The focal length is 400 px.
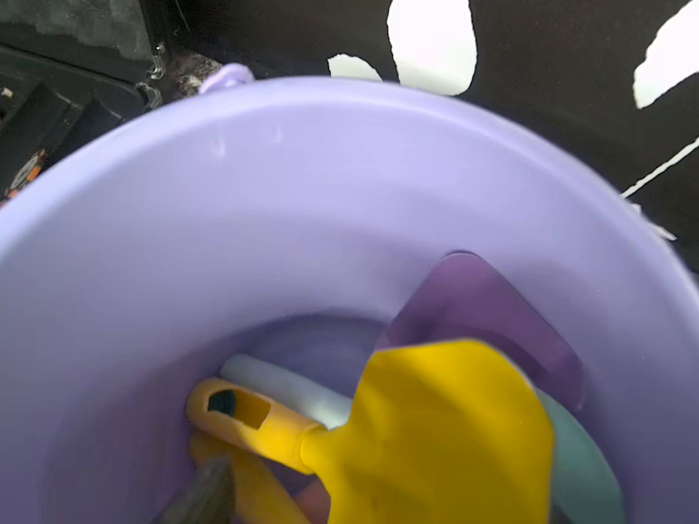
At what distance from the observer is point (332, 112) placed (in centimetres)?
12.5

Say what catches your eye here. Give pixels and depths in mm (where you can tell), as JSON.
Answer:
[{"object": "light-blue scoop", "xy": [586, 470], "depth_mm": 123}, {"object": "yellow spade", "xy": [438, 445]}, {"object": "pale handle", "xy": [285, 385]}, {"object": "purple scoop", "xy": [487, 311], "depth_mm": 160}]

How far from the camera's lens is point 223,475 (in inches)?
3.56

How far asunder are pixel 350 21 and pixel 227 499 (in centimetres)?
31.6

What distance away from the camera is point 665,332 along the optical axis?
0.110 metres

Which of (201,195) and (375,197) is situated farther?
(375,197)

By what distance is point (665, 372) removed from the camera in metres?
0.112

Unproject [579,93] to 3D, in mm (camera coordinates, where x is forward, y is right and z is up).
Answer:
(280, 165, 113)

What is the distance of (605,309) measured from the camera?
12.6cm

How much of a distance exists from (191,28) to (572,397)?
1.372 feet

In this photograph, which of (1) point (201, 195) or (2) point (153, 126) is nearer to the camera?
(2) point (153, 126)

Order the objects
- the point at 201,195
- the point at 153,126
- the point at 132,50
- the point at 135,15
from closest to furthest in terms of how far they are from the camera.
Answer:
the point at 153,126, the point at 201,195, the point at 135,15, the point at 132,50

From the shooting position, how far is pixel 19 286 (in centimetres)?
10.5

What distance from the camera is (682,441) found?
10.9 cm

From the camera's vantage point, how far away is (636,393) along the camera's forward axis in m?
0.122

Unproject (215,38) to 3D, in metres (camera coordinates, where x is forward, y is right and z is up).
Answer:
(0.378, -0.129, 0.200)

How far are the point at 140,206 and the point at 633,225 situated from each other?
0.145m

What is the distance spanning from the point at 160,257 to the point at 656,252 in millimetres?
154
